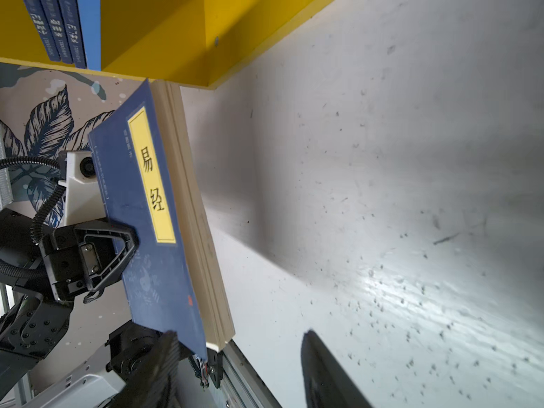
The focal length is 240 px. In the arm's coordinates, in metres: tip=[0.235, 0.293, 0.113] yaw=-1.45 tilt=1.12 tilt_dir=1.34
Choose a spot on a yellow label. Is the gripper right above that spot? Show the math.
Yellow label: at (139, 127)
Where the gripper would land: (387, 285)
Error right in the image ≈ -0.117 m
Error up in the image ≈ 0.092 m
Image right, in the arm's axes = (cos(yaw), sin(yaw)) = (cos(-1.45), sin(-1.45)) = (0.121, -0.993)
Image up, in the arm's axes = (-sin(yaw), cos(yaw)) = (0.993, 0.121)
Move = error right · image right + error up · image up = -0.117 · (0.121, -0.993) + 0.092 · (0.993, 0.121) = (0.077, 0.127) m
New position = tip + move = (0.235, 0.293) + (0.077, 0.127) = (0.312, 0.420) m
Length of the move = √(0.077² + 0.127²) = 0.149 m
Lined up (within 0.02 m)? 0.149 ≥ 0.02, so no
